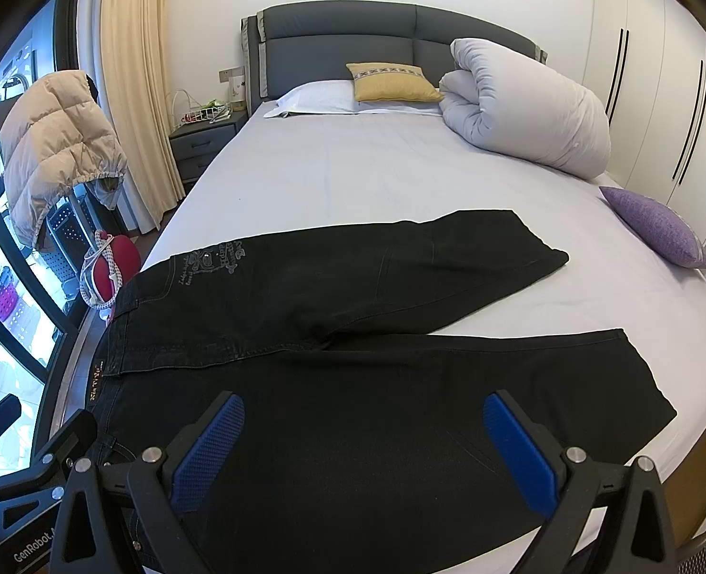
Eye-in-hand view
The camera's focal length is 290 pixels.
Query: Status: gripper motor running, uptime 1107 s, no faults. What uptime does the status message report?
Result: The reported uptime is 1107 s.
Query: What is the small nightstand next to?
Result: The bed and the curtain
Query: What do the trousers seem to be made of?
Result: They seem to be made of denim or a similar woven fabric.
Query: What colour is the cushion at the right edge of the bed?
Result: The cushion at the right edge of the bed is purple.
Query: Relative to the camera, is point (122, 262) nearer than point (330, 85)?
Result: yes
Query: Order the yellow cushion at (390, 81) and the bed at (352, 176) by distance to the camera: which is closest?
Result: the bed
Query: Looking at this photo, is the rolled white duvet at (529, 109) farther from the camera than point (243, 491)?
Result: yes
